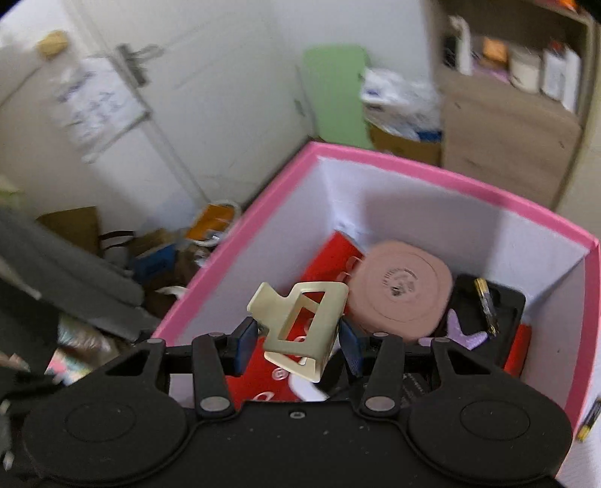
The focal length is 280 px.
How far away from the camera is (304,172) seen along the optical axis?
0.197m

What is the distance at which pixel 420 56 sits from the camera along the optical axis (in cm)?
85.2

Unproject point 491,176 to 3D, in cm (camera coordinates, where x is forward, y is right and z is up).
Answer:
(76.8, 67.4, 29.0)

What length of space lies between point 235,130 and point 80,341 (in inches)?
42.91

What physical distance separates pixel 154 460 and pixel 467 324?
0.197m

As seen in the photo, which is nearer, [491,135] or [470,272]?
[470,272]

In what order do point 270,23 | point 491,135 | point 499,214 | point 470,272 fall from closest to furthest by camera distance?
1. point 499,214
2. point 470,272
3. point 491,135
4. point 270,23

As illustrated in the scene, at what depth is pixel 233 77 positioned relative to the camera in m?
1.053

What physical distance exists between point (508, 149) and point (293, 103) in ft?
3.755

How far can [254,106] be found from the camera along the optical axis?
121.5 cm

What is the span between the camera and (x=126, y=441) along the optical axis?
0.126 feet

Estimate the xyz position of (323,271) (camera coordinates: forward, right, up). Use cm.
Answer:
(22.4, 2.1, -0.9)

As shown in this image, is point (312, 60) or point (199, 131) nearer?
point (199, 131)

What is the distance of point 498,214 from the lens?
134mm

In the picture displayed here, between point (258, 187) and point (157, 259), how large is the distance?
2.293ft

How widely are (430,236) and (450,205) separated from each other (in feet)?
0.125

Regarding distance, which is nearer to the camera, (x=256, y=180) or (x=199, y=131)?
(x=199, y=131)

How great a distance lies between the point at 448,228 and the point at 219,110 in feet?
3.971

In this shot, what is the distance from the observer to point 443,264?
19.3 cm

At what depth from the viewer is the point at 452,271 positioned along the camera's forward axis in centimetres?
20.0

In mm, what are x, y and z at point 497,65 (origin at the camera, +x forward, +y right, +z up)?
(529, 614, 600)

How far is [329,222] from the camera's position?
9.69 inches

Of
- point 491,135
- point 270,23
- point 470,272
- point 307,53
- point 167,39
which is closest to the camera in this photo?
point 470,272
